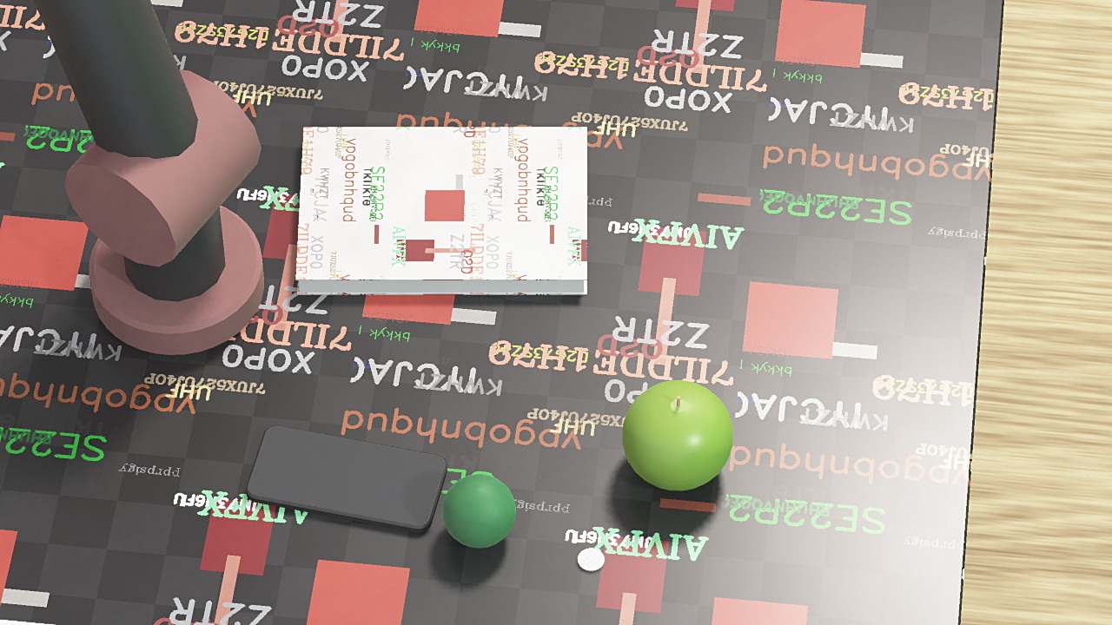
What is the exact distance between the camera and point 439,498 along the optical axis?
10.407 ft

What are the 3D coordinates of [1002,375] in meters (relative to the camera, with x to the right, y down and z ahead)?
(0.419, 0.059, 3.999)

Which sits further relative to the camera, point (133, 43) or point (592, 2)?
point (592, 2)

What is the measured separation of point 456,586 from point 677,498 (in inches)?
7.13

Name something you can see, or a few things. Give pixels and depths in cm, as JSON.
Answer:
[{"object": "coin", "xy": [591, 560], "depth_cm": 313.6}, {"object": "book", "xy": [443, 211], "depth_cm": 331.3}]

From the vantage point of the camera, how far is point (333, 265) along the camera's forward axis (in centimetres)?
328.2

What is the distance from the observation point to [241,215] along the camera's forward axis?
3.34 meters

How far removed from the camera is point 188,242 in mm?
3190

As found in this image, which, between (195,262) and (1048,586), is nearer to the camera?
(195,262)

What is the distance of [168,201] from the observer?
311.4 centimetres

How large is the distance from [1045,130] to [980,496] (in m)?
0.45

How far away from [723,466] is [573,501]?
11.5cm

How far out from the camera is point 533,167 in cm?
334.0

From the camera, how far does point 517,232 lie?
3.30 m

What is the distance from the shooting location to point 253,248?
10.734 feet

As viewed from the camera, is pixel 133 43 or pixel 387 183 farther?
pixel 387 183

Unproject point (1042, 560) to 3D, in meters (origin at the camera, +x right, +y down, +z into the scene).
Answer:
(0.443, 0.226, 3.873)

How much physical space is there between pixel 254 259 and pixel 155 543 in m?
0.25
